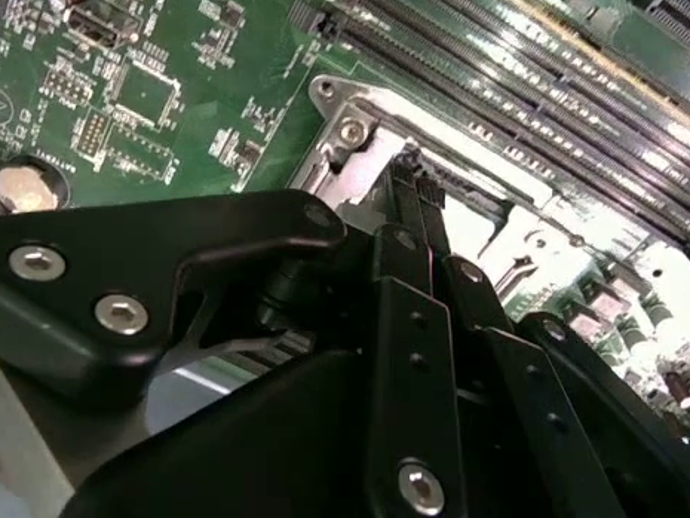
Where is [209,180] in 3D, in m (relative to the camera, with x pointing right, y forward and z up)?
(-0.043, 0.188, 0.025)

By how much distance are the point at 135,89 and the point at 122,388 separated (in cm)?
12.7

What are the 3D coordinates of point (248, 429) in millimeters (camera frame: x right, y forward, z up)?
(-11, 71, -20)

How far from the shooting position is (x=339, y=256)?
11.2 centimetres

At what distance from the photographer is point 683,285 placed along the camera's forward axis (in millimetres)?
196

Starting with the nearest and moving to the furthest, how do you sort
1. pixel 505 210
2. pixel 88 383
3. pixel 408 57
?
pixel 88 383
pixel 408 57
pixel 505 210

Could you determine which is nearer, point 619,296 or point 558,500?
point 558,500

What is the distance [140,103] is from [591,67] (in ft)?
0.43

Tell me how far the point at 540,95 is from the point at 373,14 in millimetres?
52

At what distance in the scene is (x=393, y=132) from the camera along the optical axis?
16.8cm

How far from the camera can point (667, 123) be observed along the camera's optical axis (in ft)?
0.54

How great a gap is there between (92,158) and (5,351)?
131mm

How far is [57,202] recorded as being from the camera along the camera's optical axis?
0.625 ft

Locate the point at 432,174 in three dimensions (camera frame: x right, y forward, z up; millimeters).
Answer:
(27, 177, 26)

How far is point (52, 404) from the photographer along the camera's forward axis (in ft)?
0.23

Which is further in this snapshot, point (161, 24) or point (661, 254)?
point (661, 254)

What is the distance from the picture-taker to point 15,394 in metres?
0.07

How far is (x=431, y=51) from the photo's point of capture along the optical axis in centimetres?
15.7

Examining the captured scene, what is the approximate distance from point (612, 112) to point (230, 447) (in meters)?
0.14

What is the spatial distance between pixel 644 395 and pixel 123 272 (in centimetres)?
21.2

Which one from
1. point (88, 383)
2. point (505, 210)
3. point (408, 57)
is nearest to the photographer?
point (88, 383)

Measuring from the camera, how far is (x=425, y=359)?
0.278 feet

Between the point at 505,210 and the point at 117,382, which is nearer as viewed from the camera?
the point at 117,382
